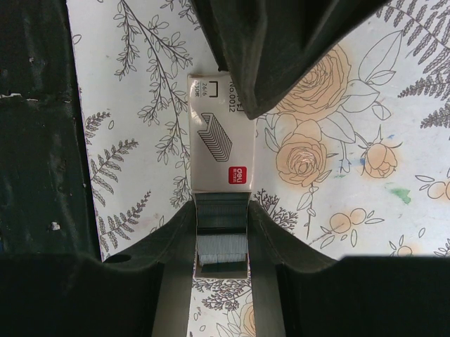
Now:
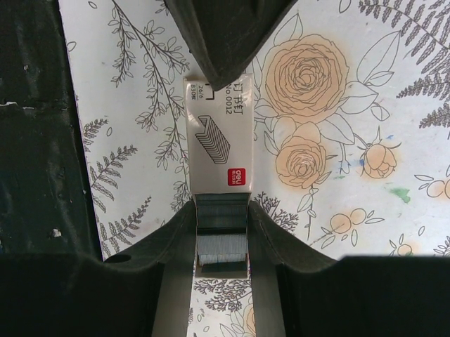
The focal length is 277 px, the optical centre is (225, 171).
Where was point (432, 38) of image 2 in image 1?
[434, 38]
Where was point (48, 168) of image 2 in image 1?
[49, 161]
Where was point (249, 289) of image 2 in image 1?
[247, 288]
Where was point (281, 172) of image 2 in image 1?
[281, 169]
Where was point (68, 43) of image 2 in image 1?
[73, 36]
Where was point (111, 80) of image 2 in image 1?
[115, 73]
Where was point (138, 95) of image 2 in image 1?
[140, 88]
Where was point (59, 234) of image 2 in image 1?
[58, 227]
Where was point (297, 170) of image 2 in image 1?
[297, 167]
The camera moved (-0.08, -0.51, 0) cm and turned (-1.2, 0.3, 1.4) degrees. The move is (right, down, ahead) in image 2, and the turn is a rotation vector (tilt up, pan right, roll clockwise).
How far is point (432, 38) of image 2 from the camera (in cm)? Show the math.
Same point in image 1: (434, 38)
Lens distortion: small
Without the rotation = (434, 38) rotated by (1.2, -0.3, -1.4) degrees = (431, 26)
Disparity in y = 26 - 38 = -12 px
Pixels from centre = 26 - 171 = -145 px
Depth = (focal length * move down - pixels from centre * move ahead) / disparity = (277 * (-0.51) - (-145) * 0) / (-12) = (-141.27 - 0) / (-12) = -141.27 / (-12) = 11.8 cm
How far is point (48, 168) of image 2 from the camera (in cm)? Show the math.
Same point in image 1: (49, 161)
Lens distortion: small
Without the rotation = (49, 161) rotated by (1.2, -0.3, -1.4) degrees = (47, 159)
Disparity in y = 159 - 168 = -9 px, too small to triangulate
Depth by eye ~ 15.4 cm
